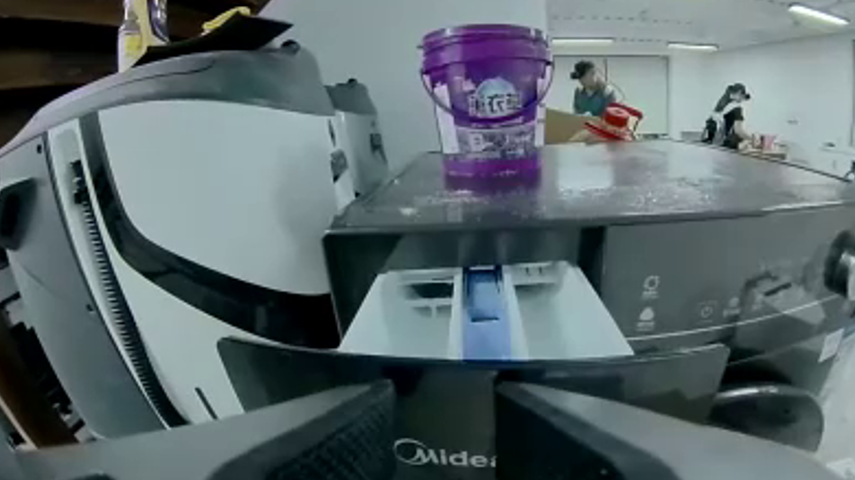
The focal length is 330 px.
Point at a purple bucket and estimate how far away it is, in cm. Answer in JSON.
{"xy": [487, 77], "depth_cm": 36.0}
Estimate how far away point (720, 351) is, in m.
0.105
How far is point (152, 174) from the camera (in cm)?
34.9
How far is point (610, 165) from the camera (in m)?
0.402
